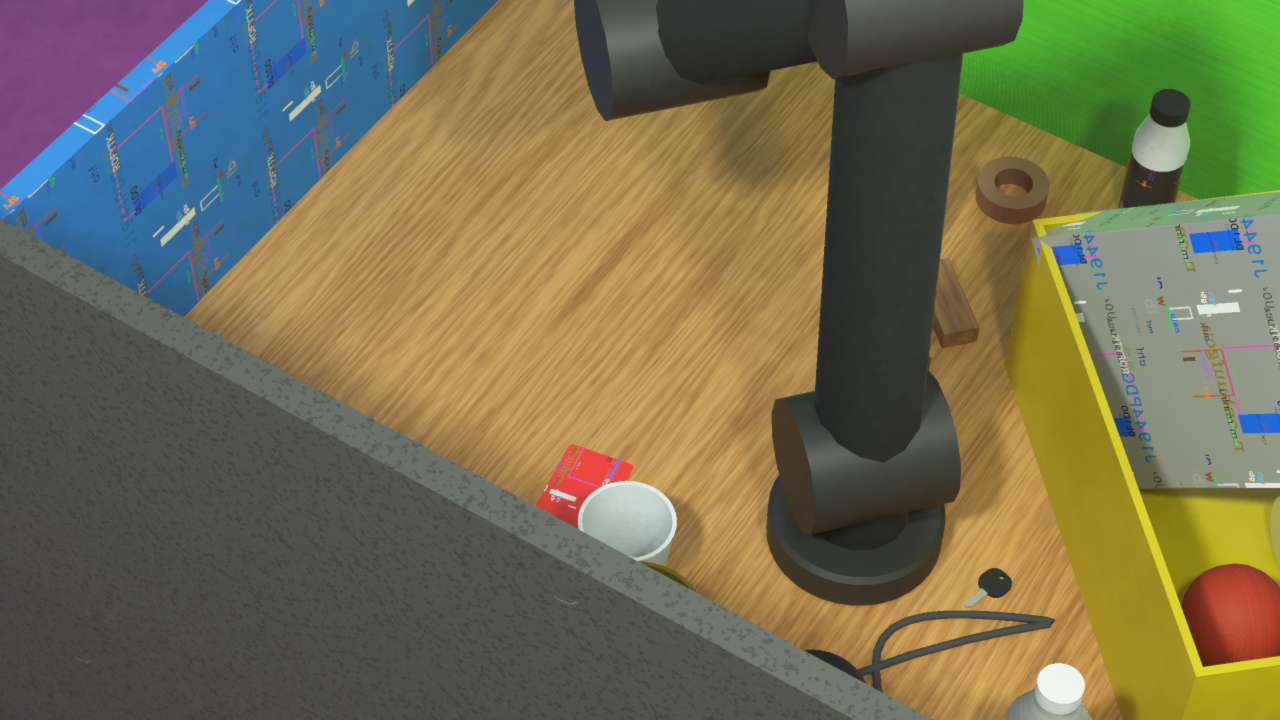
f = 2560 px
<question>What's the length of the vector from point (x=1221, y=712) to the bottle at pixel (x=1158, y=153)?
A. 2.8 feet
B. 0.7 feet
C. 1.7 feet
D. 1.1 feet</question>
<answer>C</answer>
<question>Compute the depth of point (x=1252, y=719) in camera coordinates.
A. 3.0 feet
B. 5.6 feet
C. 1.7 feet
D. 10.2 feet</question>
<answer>B</answer>
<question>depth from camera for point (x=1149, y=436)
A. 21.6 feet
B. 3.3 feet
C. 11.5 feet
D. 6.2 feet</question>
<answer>D</answer>
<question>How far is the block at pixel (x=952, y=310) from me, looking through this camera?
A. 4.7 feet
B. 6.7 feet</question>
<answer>B</answer>
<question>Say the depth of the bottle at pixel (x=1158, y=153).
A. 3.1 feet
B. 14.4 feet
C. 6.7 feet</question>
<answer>C</answer>
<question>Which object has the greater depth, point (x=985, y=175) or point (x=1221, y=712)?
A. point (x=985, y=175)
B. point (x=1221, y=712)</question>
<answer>A</answer>
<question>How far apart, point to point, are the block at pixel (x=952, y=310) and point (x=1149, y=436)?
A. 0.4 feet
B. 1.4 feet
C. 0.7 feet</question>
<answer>C</answer>
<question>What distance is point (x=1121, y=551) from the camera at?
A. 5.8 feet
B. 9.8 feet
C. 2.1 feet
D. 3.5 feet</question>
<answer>A</answer>
